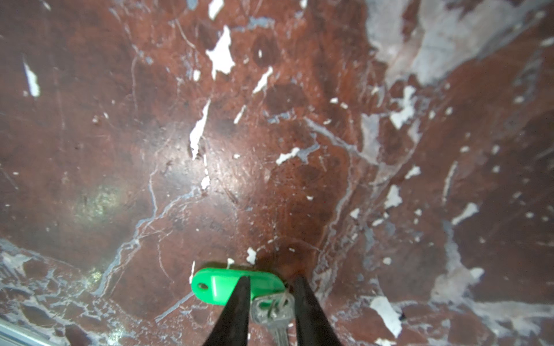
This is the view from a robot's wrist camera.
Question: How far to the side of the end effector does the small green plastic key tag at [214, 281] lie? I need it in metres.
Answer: 0.027 m to the left

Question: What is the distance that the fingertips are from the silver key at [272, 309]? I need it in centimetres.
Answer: 1.2 cm

